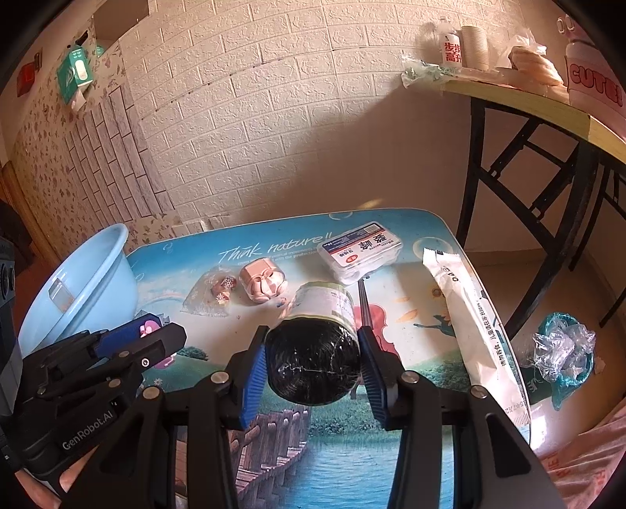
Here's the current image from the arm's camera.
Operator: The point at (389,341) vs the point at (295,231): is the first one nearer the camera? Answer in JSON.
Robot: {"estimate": true}
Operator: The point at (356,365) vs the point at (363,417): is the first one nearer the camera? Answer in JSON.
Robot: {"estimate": true}
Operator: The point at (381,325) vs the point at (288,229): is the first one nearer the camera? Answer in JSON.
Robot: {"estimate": true}
